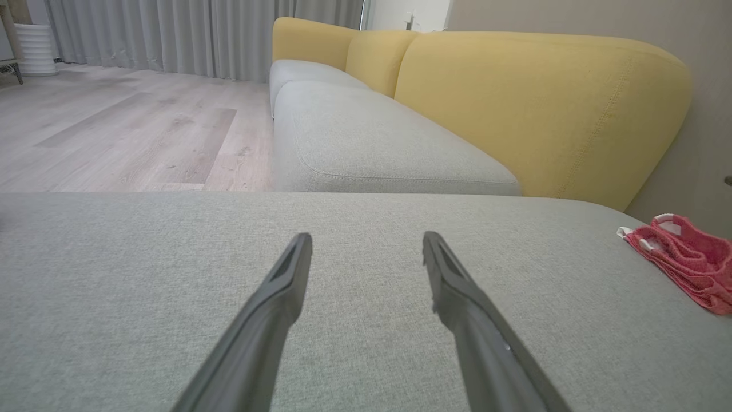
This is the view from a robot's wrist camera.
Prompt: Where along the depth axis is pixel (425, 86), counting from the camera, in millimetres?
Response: 1203 mm

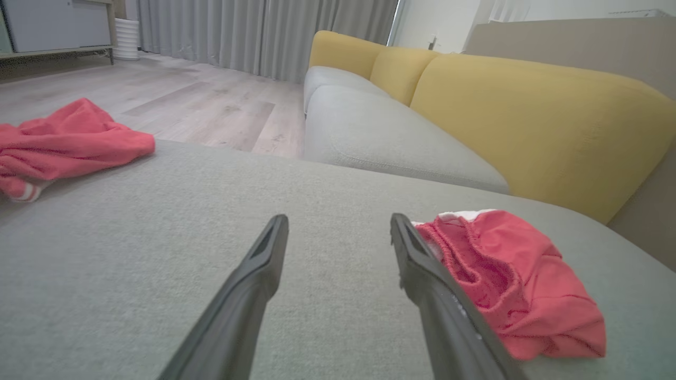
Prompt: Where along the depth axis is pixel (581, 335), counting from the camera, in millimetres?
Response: 192 mm

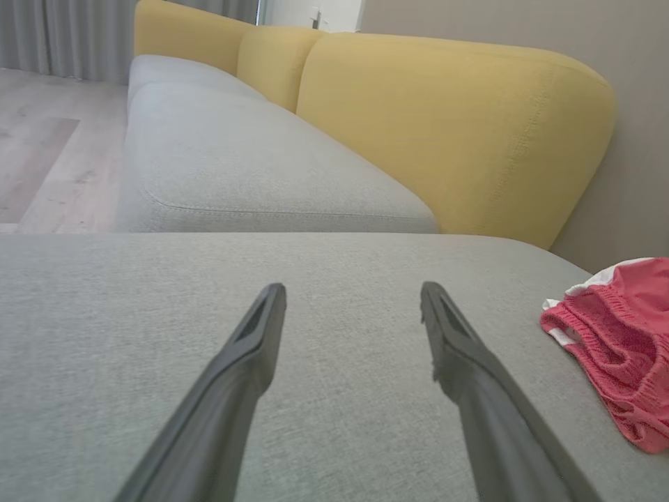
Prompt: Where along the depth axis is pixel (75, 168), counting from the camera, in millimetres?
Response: 1278 mm

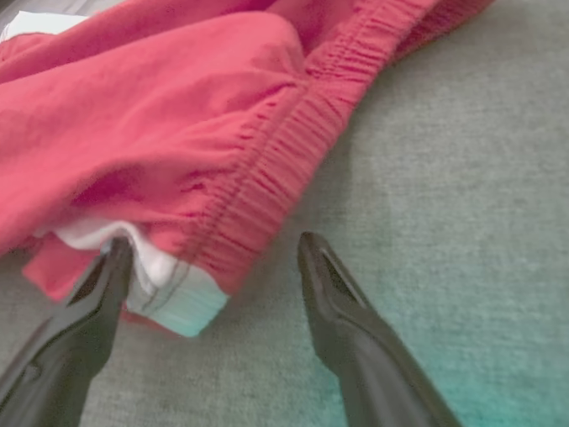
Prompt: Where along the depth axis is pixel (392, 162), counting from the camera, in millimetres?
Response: 136 mm

